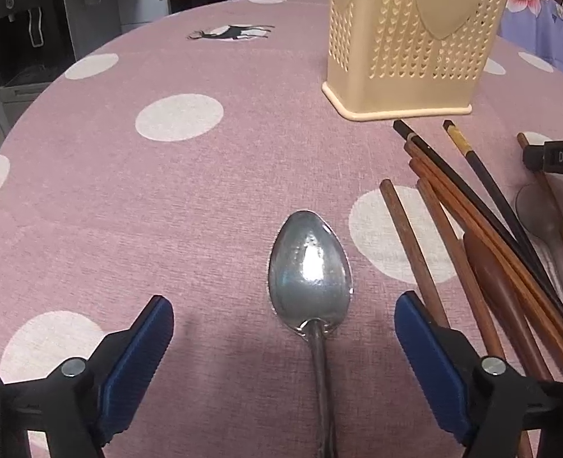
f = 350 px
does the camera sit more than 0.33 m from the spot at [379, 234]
nope
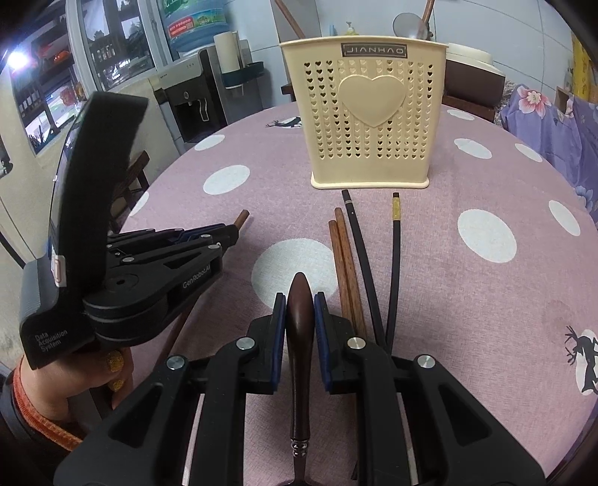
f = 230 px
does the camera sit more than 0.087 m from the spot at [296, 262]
yep
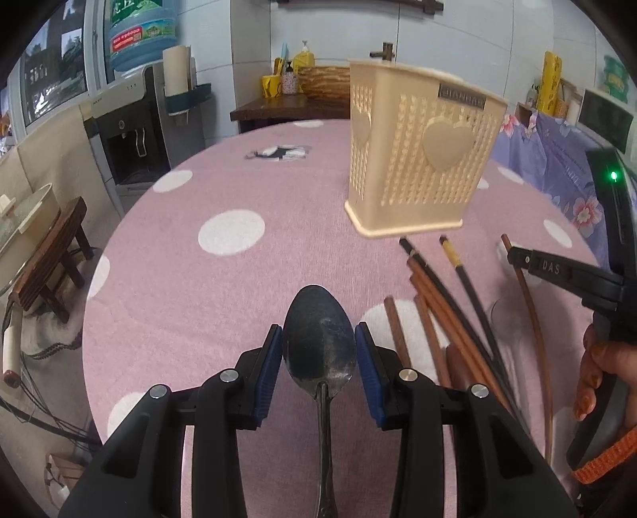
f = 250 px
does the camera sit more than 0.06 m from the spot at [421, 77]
yep
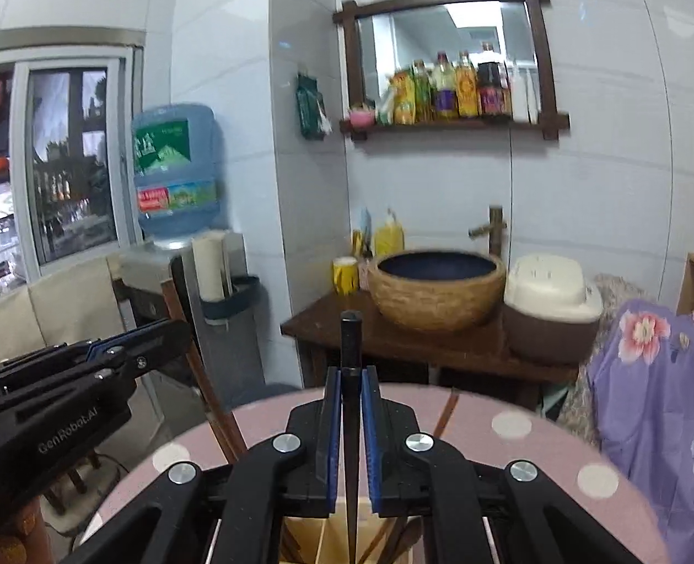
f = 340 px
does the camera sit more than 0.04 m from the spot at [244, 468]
yep
